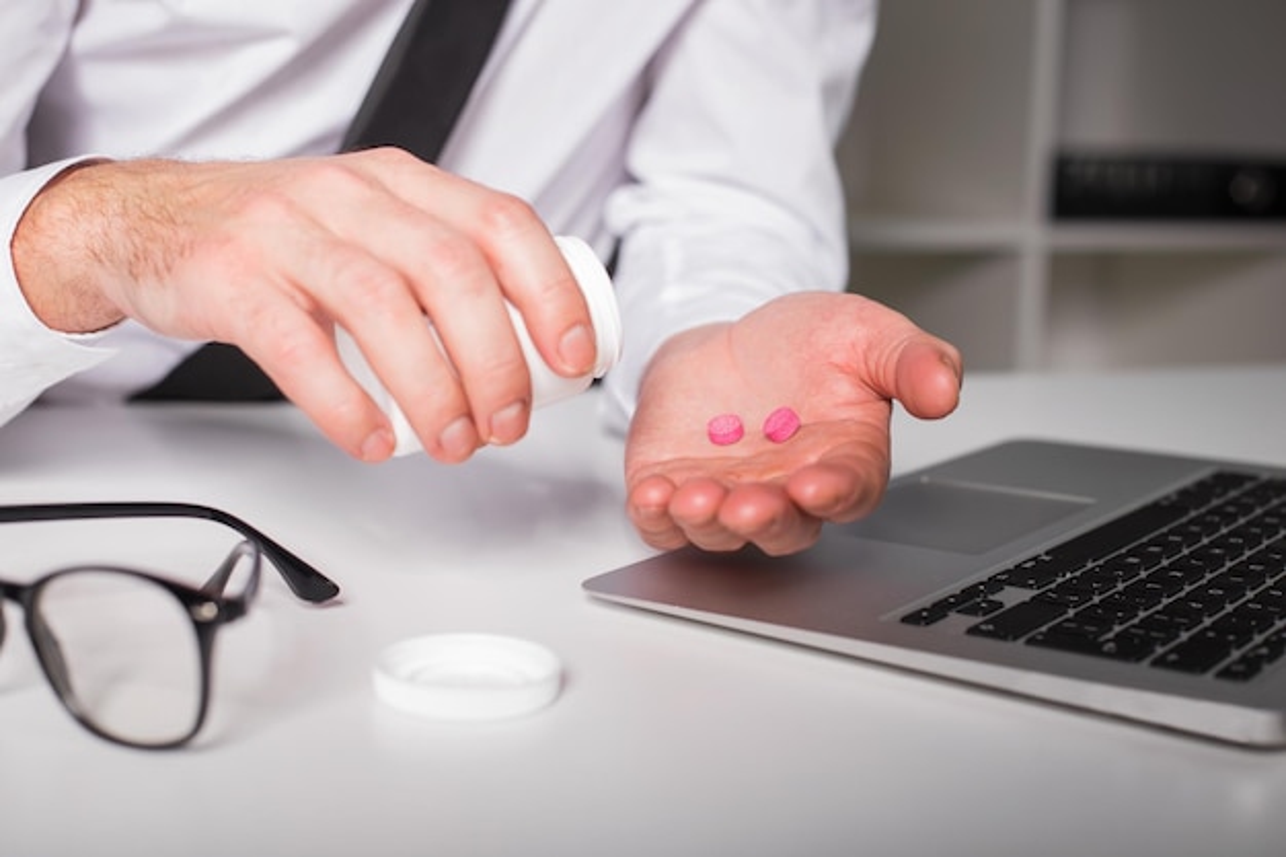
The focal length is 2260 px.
Which one is deeper in the image, the eyeglass lens at pixel (120,654) or the surface at (52,342)?
=> The surface at (52,342)
Depth of the laptop trackpad at pixel (960,514) from the viewer (cm)?
=> Approx. 71.4 cm
How far off is the surface at (892,603) from whoever took this picture (cm)?
=> Approx. 60.7 cm
What's the depth to the surface at (927,358) (cm)?
=> Approx. 63.9 cm
Estimate depth: the surface at (539,257). [cm]
=> Approx. 58.5 cm
What's the as-the-crow-flies distance from the eyeglass lens at pixel (120,654) to the surface at (52,342) (cm)?
=> Approx. 19.2 cm
